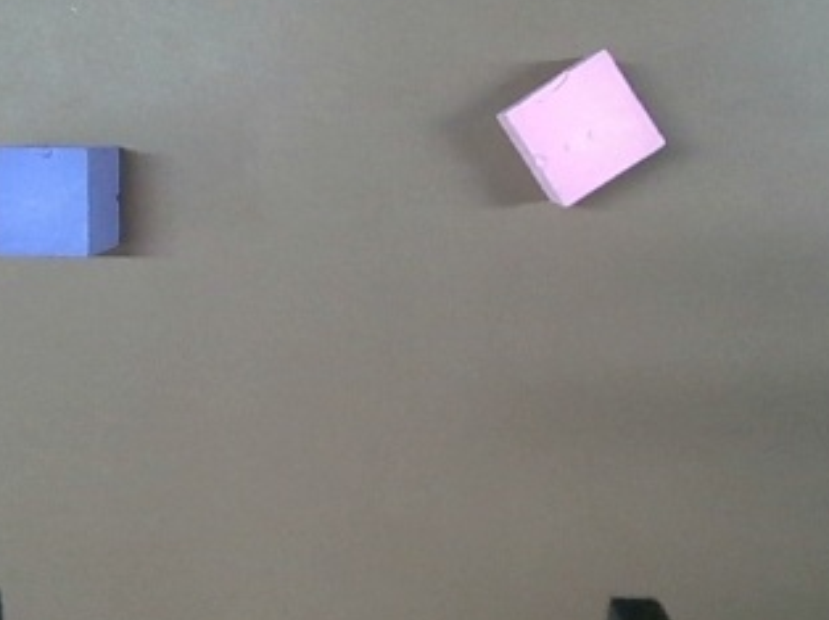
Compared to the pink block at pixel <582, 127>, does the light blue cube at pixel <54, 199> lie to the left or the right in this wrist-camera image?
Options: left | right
left
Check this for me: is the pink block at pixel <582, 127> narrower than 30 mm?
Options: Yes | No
No
